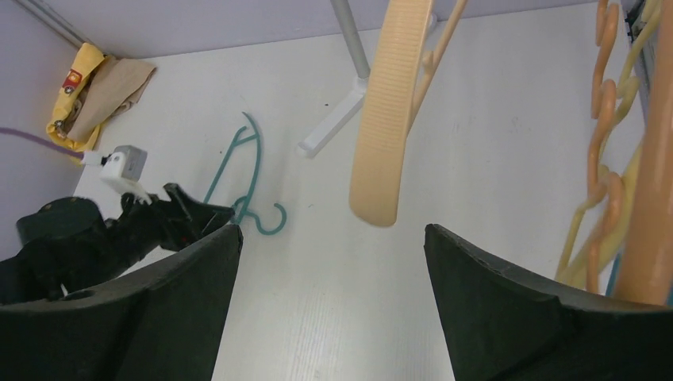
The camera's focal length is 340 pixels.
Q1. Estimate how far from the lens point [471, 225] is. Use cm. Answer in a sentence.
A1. From the lens, point [471, 225] is about 51.4 centimeters away.

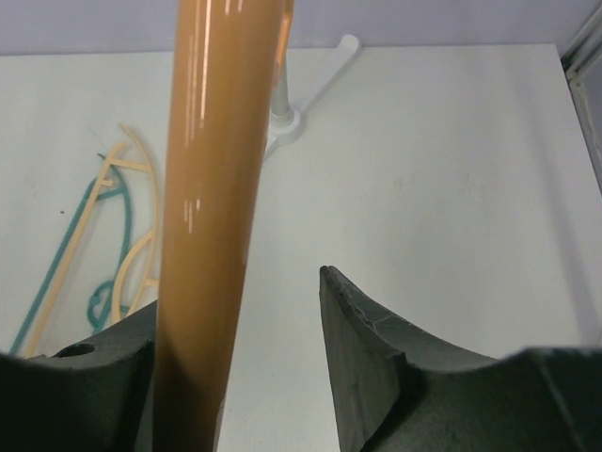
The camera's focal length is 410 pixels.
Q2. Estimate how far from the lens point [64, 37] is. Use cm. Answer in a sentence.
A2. From the lens, point [64, 37] is about 60.6 centimeters away.

